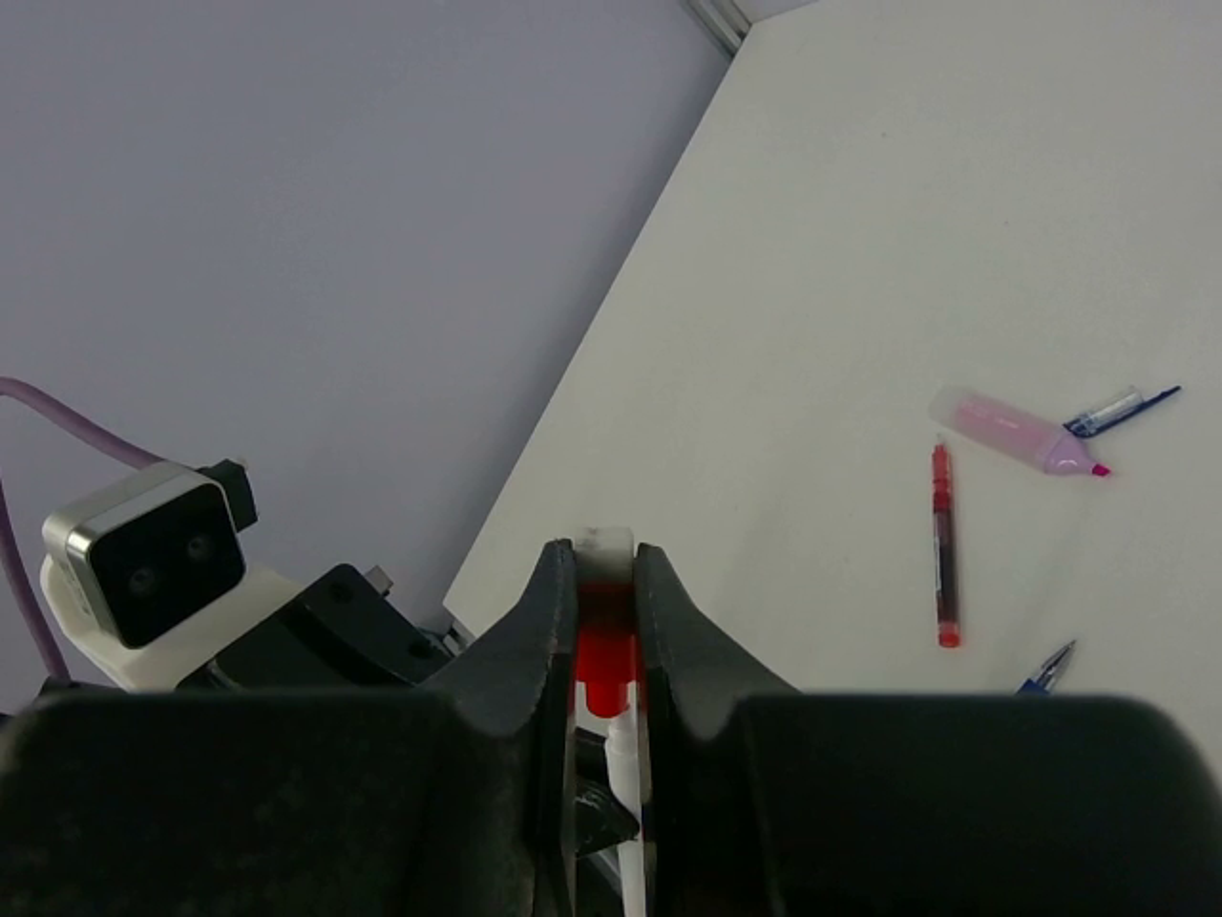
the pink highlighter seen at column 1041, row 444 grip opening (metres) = 0.024
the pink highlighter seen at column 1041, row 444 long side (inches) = 4.0
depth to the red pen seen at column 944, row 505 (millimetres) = 407
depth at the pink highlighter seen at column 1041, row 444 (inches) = 14.8
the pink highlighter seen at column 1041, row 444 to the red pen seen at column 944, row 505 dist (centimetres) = 5.8
